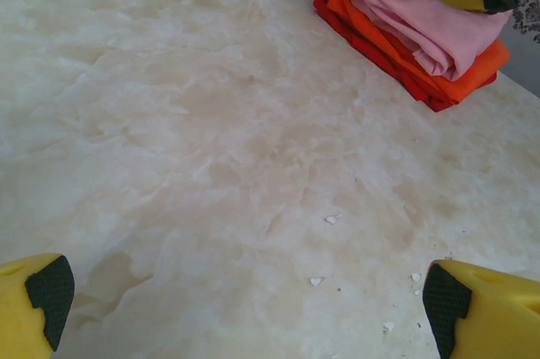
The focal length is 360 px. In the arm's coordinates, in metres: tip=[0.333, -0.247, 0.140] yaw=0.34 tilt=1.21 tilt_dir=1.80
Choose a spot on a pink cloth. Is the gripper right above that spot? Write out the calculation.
Pink cloth: pixel (444, 36)
Where the gripper would land: below the picture
Error right in the picture ≈ 0.225 m
Error up in the picture ≈ 0.294 m
Picture right, in the arm's axes = (cos(yaw), sin(yaw)) = (cos(0.34), sin(0.34)) = (0.943, 0.333)
Picture up, in the arm's axes = (-sin(yaw), cos(yaw)) = (-0.333, 0.943)
Move = error right × picture right + error up × picture up = 0.225 × (0.943, 0.333) + 0.294 × (-0.333, 0.943) = (0.114, 0.352) m
Target = tip + move = (0.333, -0.247) + (0.114, 0.352) = (0.447, 0.105) m
Distance to move = √(0.114² + 0.352²) = 0.370 m
Lined up (within 0.02 m)? 0.370 ≥ 0.02, so no
